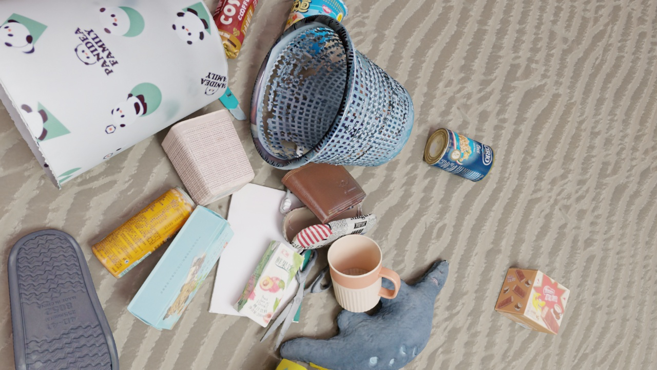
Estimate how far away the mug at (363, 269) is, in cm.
75.4
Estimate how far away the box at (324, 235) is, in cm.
76.9
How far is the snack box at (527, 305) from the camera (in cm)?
92.7
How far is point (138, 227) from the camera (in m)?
0.649
